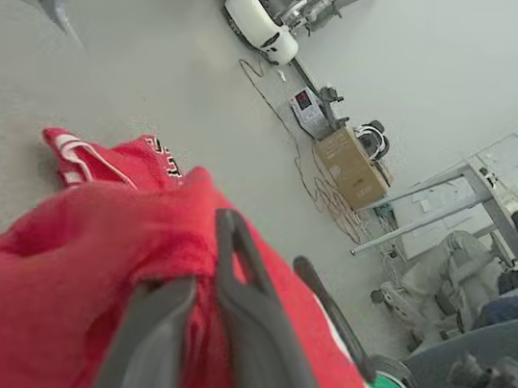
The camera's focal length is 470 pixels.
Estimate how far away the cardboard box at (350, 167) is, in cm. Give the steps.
True size ~ 46.2 cm
Endpoints: (329, 136), (373, 201)
Apparent size = sqrt((373 - 329)**2 + (201 - 136)**2) = 78 px
Depth = focal length * true size / apparent size = 470 * 46.2 / 78 = 278.4 cm
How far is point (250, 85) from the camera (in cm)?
256.7
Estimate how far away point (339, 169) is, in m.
2.751
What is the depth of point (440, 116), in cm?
298.2
